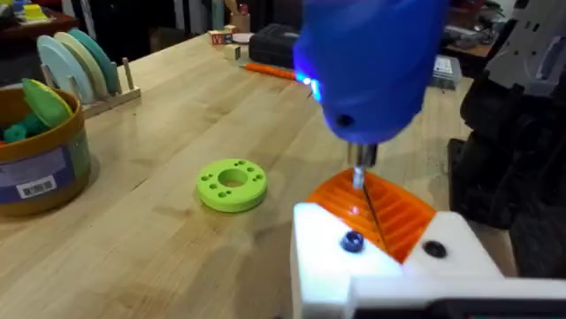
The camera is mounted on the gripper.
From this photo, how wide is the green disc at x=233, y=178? 85mm.
